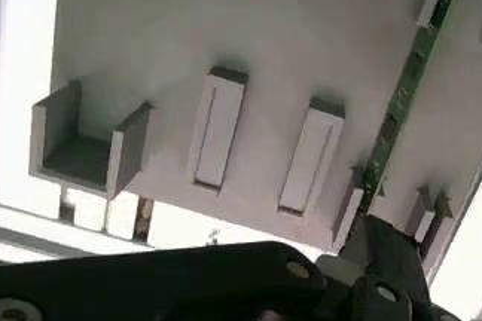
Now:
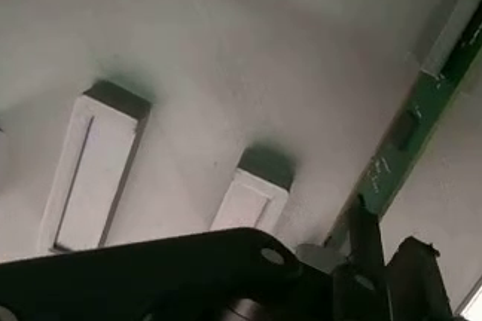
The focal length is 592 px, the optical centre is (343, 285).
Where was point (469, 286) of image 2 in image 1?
[475, 173]
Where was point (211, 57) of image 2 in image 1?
[283, 39]
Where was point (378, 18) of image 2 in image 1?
out of view
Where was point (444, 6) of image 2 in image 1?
out of view
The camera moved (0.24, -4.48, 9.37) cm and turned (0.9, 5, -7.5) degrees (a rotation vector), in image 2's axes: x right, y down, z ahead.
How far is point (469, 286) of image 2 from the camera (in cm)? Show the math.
In image 1: (475, 173)
Lens distortion: small
With the camera's turn undone = (475, 173) rotated by (-0.9, -5, 7.5) degrees = (434, 199)
Parallax in y = 199 − 286 = -87 px
Pixels from centre = 199 − 285 = -86 px
Depth = (focal length × move down − pixels from centre × move ahead) / parallax = (592 × (-4.48) − (-86) × 9.37) / (-87) = (-2652.16 − (-805.82)) / (-87) = -1846.34 / (-87) = 21.2 cm
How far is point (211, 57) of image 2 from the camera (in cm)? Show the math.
In image 1: (283, 39)
Lens distortion: small
With the camera's turn undone = (283, 39) rotated by (-0.9, -5, 7.5) degrees = (263, 38)
Parallax in x = 263 − 211 = 52 px
Pixels from centre = 263 − 343 = -80 px
Depth = (focal length × move right − pixels from centre × move ahead) / parallax = (592 × 0.24 − (-80) × 9.37) / 52 = (142.08 − (-749.6)) / 52 = 891.68 / 52 = 17.1 cm
